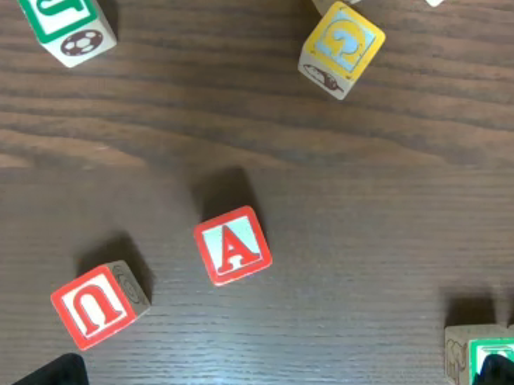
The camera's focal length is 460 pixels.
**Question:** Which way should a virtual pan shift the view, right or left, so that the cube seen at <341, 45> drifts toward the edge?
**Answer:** Left.

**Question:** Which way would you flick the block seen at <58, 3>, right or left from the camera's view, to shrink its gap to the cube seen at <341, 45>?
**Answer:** Right.

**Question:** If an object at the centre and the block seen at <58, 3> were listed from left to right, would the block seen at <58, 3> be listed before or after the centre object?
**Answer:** Before.

